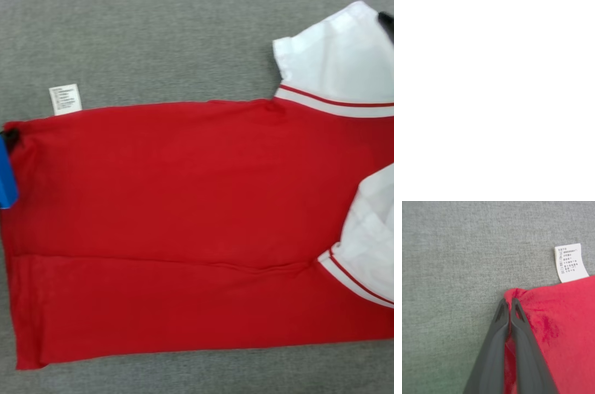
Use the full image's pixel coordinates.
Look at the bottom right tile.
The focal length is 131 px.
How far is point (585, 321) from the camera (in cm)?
10.5
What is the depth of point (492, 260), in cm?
9.7
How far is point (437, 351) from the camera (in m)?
0.085
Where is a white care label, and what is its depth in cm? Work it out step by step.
Position in the image: (570, 263)
Edge pixels: (566, 245), (574, 280)
Size in pixels = sqrt((574 - 566)**2 + (280 - 245)**2) = 36 px
True size ~ 3.1 cm
Distance from the camera = focal length * true size / size in pixels = 131 * 3.1 / 36 = 11.3 cm
